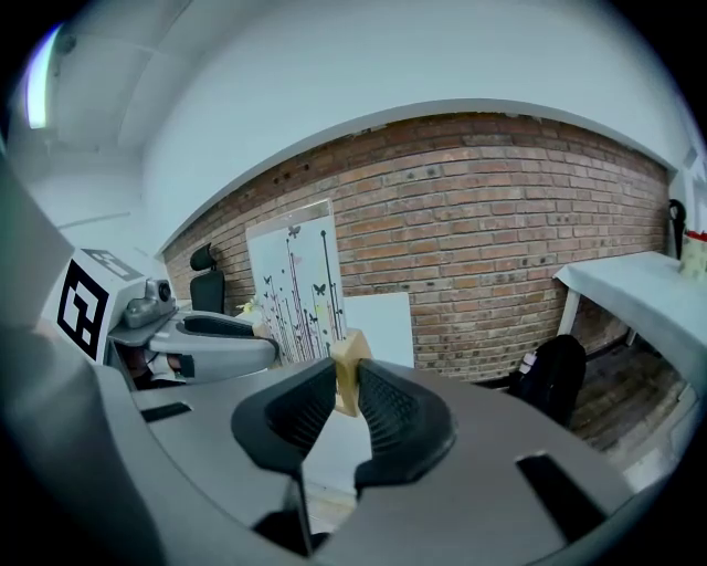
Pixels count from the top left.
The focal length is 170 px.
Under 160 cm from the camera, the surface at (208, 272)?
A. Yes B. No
A.
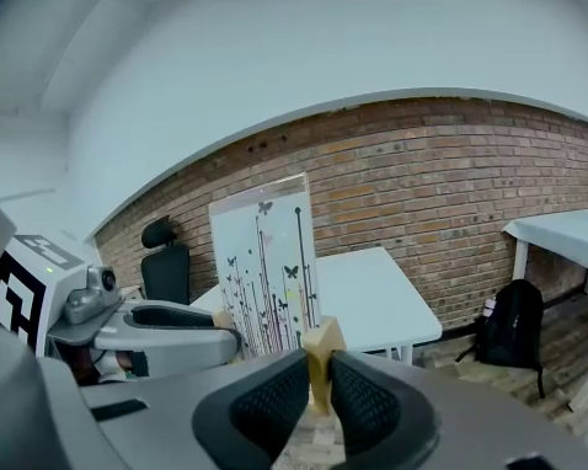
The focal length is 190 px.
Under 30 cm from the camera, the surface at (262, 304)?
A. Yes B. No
A.
